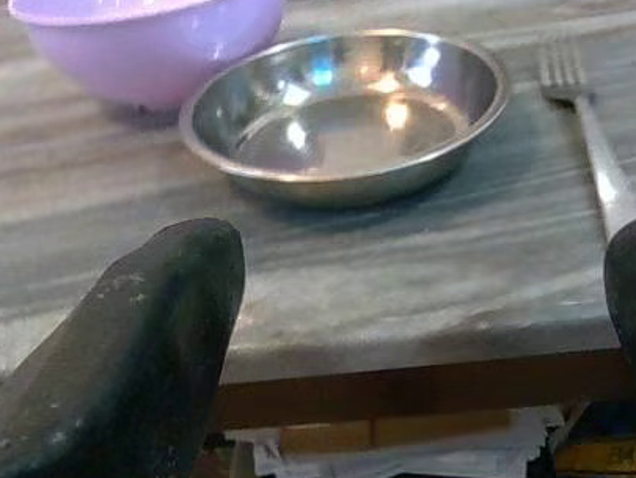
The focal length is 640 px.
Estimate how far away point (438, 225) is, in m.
0.230
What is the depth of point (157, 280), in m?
0.074
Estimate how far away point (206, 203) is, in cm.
25.6
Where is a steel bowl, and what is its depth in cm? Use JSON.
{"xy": [343, 112], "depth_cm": 29.6}
